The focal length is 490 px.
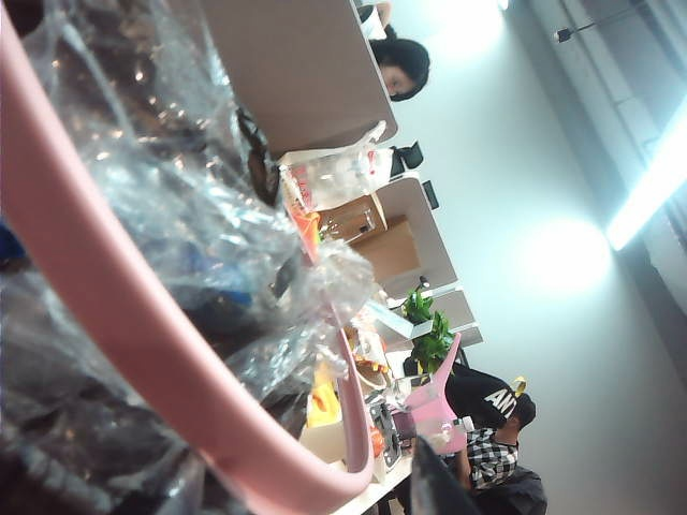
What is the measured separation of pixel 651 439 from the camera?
14.228 feet

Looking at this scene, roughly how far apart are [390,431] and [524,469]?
2.249 meters

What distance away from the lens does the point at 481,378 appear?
6.410 feet

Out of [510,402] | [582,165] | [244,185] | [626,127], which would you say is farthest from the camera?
[582,165]

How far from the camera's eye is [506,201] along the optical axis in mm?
4945

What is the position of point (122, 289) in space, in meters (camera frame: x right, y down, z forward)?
(-0.040, 0.005, 0.085)

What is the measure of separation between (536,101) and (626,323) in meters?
2.409

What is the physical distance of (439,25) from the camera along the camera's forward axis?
544.9 cm

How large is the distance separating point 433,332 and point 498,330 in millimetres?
3385

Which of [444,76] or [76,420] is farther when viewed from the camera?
[444,76]

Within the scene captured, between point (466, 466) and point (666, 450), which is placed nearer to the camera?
point (466, 466)

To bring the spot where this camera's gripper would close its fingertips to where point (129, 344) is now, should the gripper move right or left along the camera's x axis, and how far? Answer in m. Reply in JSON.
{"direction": "left", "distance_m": 0.030}

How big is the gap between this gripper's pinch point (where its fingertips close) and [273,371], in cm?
9.3

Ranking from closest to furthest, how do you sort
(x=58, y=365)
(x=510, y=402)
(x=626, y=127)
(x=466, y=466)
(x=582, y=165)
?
(x=58, y=365) < (x=510, y=402) < (x=466, y=466) < (x=626, y=127) < (x=582, y=165)

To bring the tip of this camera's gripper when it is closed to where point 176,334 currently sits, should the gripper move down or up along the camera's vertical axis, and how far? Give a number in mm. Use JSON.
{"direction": "up", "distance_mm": 24}

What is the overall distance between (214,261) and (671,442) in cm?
528.9

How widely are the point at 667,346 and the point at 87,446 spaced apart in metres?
5.282

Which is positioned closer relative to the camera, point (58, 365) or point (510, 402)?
point (58, 365)

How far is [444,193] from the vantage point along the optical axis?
16.540 ft

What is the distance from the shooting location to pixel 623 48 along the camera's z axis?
4.251 metres

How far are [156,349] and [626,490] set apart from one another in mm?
5240

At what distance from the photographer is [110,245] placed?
8.4 centimetres

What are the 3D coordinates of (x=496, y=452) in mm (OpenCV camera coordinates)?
(819, 1103, 2792)

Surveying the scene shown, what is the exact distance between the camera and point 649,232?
14.190 ft

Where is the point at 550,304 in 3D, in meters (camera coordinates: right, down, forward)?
(1.888, 0.433, 4.678)

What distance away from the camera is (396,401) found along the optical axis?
116.9 cm

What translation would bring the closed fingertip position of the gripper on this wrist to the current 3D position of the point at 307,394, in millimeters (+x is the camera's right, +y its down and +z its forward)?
(-14, 31, 154)
